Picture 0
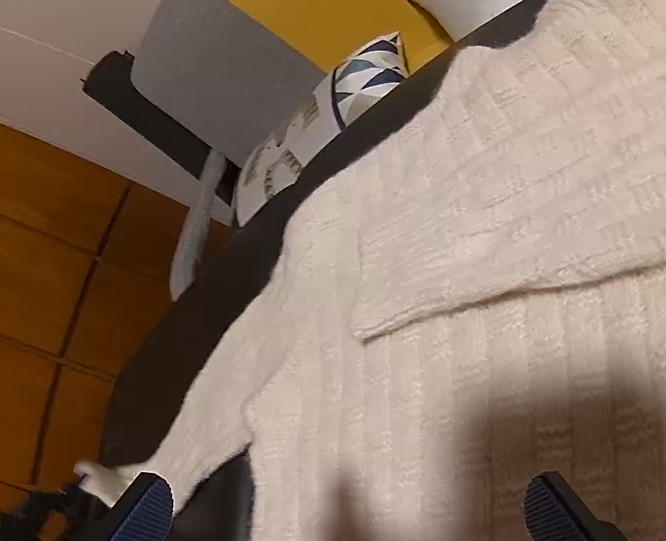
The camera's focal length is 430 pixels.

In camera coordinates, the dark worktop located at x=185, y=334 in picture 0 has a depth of 595 mm.
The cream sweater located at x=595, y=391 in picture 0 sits 125 mm from the camera.
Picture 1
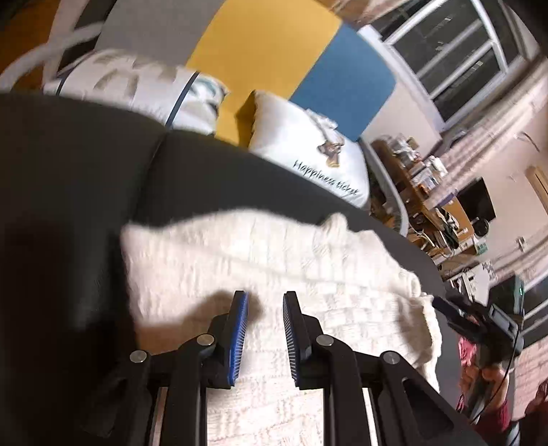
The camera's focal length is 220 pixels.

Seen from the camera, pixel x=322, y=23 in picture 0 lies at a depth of 806 mm.
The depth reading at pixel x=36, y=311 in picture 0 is 1034 mm.
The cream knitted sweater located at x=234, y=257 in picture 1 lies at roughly 154 mm from the camera.
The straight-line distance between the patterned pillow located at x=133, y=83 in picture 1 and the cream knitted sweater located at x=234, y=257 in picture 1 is 490 mm.
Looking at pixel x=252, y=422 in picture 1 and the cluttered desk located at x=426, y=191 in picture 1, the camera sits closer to pixel x=252, y=422 in picture 1.
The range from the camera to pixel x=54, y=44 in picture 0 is 1022 mm.
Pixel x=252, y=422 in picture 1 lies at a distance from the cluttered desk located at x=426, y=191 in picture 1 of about 1437 mm.
